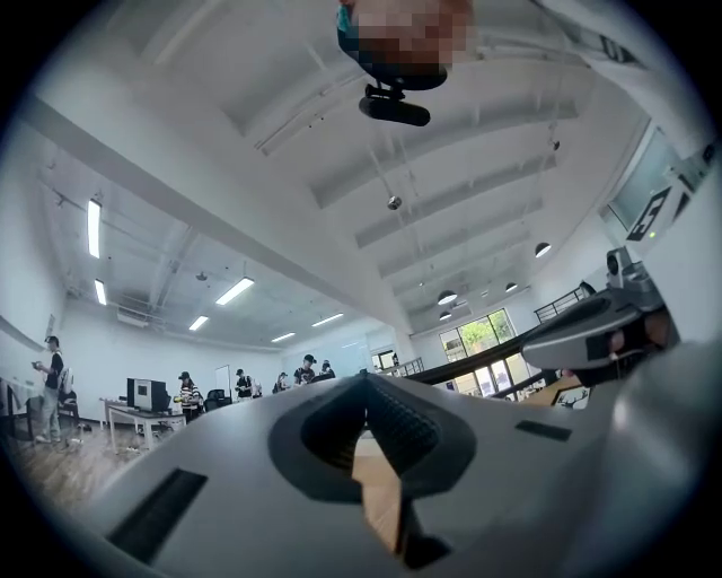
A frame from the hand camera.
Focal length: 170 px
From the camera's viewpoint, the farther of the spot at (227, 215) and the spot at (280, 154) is the spot at (280, 154).
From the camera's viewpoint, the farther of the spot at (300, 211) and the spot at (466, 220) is the spot at (466, 220).
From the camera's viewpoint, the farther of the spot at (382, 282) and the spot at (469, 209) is the spot at (382, 282).
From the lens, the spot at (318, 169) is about 6.7 ft away.
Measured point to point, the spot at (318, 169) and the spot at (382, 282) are 10.4 ft apart.
